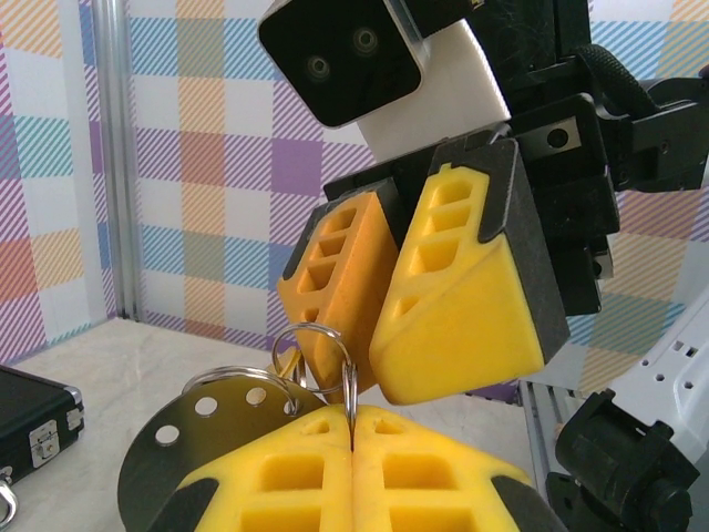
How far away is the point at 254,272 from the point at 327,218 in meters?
0.666

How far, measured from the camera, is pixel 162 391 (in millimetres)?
583

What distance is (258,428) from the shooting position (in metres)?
0.102

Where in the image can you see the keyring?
[351, 388]

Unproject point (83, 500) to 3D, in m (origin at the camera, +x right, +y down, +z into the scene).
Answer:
(-0.250, 0.220, 0.407)

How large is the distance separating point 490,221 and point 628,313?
65.7cm

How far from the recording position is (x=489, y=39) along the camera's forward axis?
0.177 metres

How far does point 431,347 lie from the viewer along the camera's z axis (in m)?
0.088

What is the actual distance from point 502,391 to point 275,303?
412 millimetres

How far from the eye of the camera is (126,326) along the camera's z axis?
764 millimetres

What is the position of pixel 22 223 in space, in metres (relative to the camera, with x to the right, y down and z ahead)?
(-0.489, -0.066, 0.646)

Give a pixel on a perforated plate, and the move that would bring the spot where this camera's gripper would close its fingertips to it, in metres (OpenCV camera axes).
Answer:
(186, 423), offset (-0.038, 0.001, 0.007)

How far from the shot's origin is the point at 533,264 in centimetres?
9.9

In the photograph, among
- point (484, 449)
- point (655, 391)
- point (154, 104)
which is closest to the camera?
point (655, 391)

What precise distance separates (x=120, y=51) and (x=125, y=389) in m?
0.557

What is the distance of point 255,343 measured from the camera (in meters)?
0.819

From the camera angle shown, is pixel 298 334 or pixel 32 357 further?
pixel 32 357

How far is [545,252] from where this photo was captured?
0.112 meters

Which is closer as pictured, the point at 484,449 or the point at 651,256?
the point at 484,449
